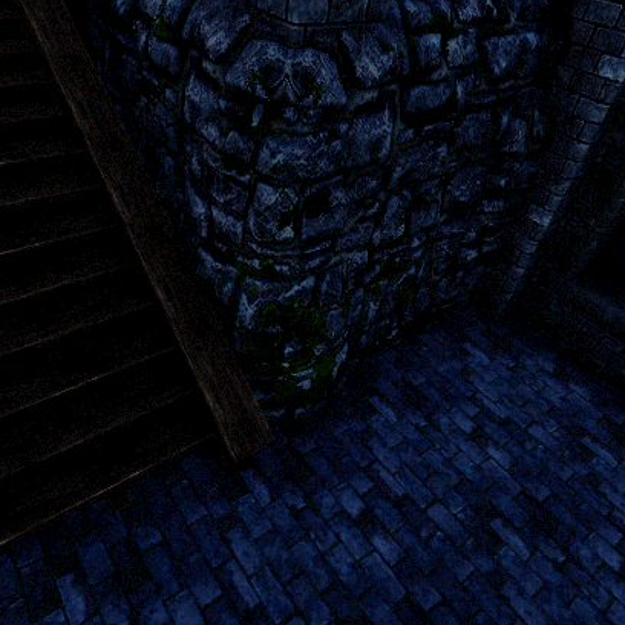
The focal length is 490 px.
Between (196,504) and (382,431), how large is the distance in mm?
1822

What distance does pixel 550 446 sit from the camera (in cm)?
488

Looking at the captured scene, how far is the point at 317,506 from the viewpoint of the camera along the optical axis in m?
4.09

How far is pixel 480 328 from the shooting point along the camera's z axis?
6049mm

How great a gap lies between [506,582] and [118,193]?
14.3 ft

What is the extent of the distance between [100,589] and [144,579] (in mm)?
297

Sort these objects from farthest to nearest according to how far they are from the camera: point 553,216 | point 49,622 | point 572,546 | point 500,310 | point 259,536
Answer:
point 500,310 → point 553,216 → point 572,546 → point 259,536 → point 49,622

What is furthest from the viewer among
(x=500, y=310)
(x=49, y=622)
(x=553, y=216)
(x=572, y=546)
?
(x=500, y=310)

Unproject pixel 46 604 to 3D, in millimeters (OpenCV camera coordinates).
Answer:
(-1802, 1969, 3303)

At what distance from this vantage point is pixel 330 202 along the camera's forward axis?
367 centimetres

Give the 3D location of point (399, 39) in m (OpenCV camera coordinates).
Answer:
(0.61, -1.94, 3.44)

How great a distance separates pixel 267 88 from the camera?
10.4ft

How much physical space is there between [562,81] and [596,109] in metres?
0.42

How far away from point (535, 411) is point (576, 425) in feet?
1.34

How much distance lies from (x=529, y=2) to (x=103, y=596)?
5902 mm

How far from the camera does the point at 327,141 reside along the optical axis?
330 centimetres

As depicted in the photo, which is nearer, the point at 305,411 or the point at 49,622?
the point at 49,622

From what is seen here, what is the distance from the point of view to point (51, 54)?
4.23m

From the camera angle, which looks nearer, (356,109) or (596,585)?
(356,109)

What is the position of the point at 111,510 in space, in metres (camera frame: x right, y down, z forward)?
(-1.58, 1.55, 3.82)

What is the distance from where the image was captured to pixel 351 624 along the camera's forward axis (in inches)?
138

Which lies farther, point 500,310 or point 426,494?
point 500,310

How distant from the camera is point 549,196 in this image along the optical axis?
16.9ft
